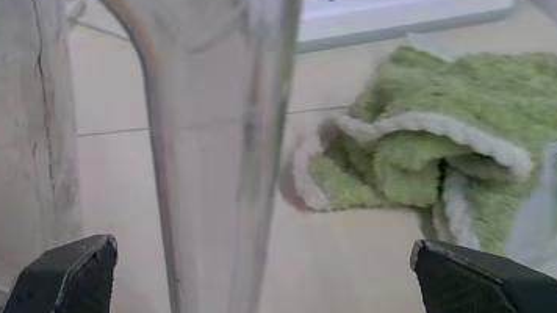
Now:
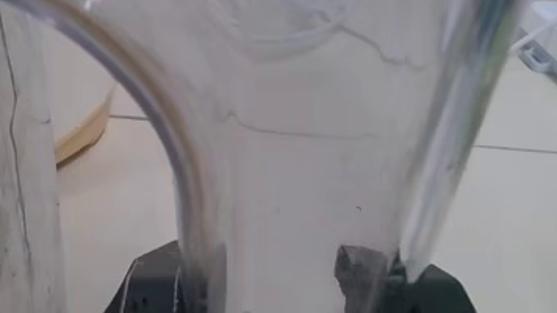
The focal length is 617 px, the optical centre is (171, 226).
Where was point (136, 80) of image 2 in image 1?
moved
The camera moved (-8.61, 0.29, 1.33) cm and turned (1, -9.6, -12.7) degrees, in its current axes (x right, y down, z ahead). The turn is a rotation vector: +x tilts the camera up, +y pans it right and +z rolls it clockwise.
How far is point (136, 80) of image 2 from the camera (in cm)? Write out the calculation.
Same point in image 1: it moved, so can't triangulate
Depth: about 6.8 cm
